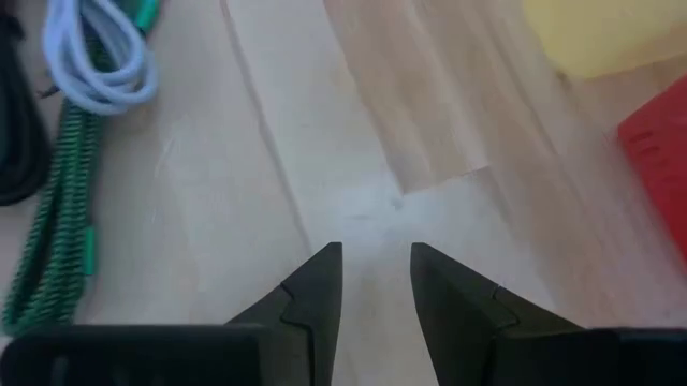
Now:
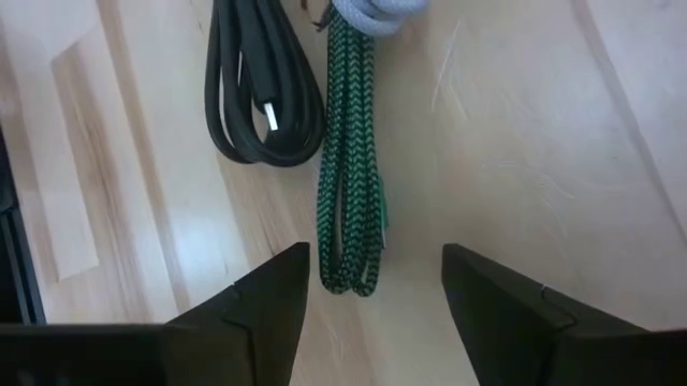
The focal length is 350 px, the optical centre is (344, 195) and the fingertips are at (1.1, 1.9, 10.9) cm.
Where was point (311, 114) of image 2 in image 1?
[32, 162]
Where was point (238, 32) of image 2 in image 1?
out of view
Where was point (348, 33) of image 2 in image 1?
[78, 110]
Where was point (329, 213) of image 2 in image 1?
[33, 252]
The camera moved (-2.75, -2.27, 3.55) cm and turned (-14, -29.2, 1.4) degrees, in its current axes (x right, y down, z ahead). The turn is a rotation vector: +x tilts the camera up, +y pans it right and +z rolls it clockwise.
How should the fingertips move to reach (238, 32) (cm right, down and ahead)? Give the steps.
In image 1: out of view, so can't triangulate
Depth by eye ≈ 11.3 cm
Right of the camera = (x - centre x) * depth / focal length = (238 - 344) * 11.3 / 350 = -3.4 cm
Down from the camera = (y - centre y) * depth / focal length = (32 - 195) * 11.3 / 350 = -5.3 cm
From the fingertips = (right, down, depth) - fingertips = (-3.4, -5.3, 11.3) - (1.1, 1.9, 10.9) = (-4.5, -7.2, 0.4) cm
Between the fingers? no
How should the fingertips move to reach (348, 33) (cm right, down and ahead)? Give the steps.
In image 1: (78, 110)
Lens distortion: small
With the camera's turn undone = (78, 110) rotated by (14, 29.2, -1.4) degrees = (282, 43)
Parallax in x = 282 - 348 = -66 px
Pixels from centre = 282 - 344 = -62 px
Depth = (focal length * move right - pixels from centre * move ahead) / parallax = (350 * (-2.75) - (-62) * 3.55) / (-66) = (-962.5 - (-220.1)) / (-66) = -742.4 / (-66) = 11.2 cm
Right of the camera = (x - centre x) * depth / focal length = (348 - 344) * 11.2 / 350 = 0.1 cm
Down from the camera = (y - centre y) * depth / focal length = (33 - 195) * 11.2 / 350 = -5.2 cm
From the fingertips = (right, down, depth) - fingertips = (0.1, -5.2, 11.2) - (1.1, 1.9, 10.9) = (-1.0, -7.1, 0.3) cm
Between the fingers? no
